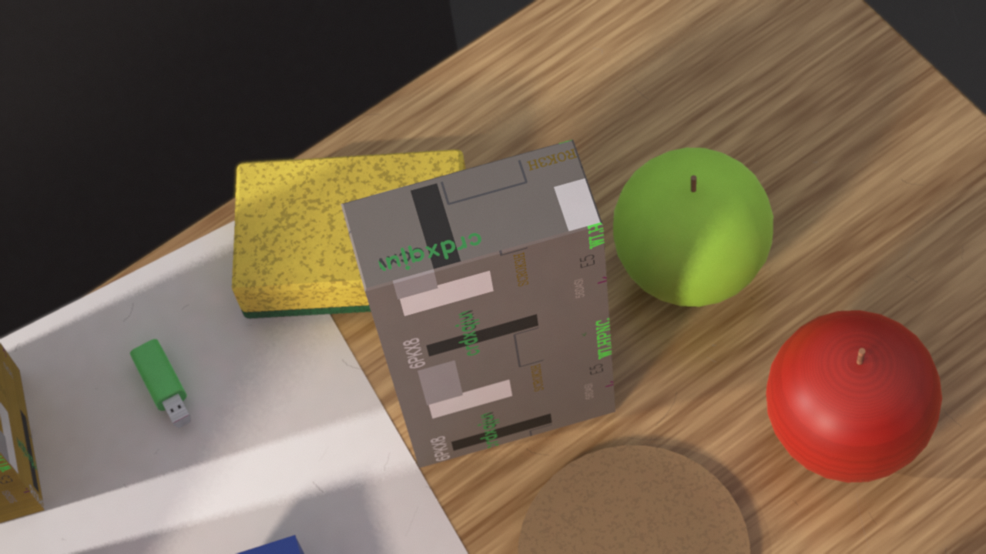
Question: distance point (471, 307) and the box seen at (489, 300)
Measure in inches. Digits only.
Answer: 0.3

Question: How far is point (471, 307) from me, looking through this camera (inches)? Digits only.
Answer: 28.6

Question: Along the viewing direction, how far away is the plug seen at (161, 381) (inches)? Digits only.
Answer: 33.8

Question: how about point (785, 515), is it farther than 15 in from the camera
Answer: yes

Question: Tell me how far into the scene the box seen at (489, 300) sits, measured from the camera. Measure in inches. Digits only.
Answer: 28.6

